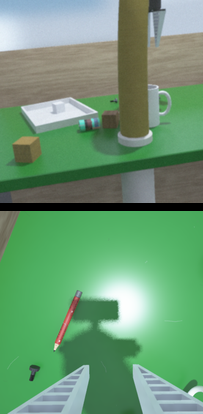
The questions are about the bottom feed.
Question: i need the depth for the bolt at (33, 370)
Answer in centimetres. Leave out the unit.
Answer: 37.0

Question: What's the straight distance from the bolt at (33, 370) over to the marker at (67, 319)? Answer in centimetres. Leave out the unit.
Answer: 11.9

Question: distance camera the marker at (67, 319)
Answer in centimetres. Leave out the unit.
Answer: 37.0

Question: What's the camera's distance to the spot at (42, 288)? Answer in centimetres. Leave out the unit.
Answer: 38.3

